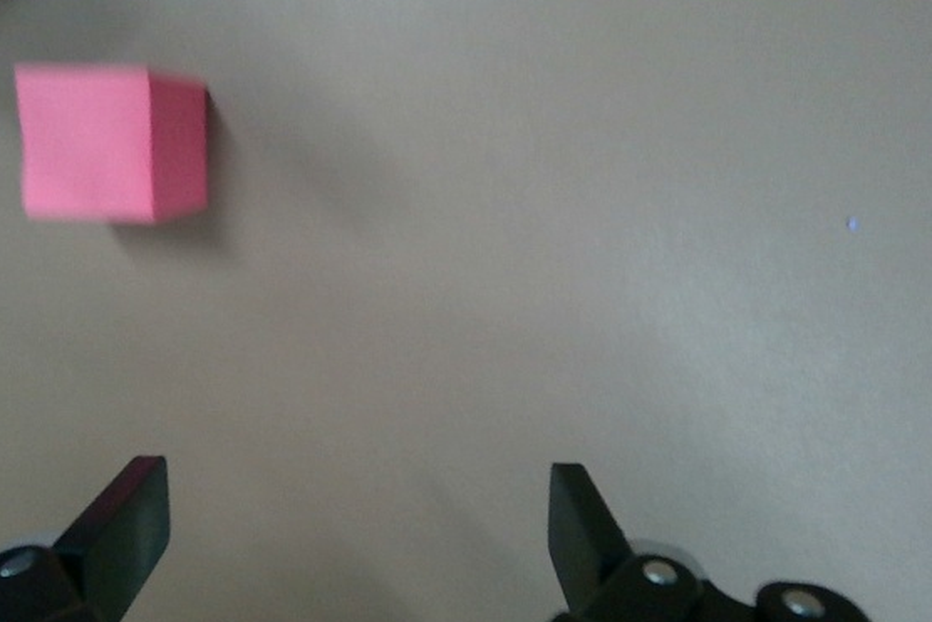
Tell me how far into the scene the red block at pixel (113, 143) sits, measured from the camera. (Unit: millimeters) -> 269 mm
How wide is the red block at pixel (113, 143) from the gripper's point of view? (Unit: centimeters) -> 7.9 cm
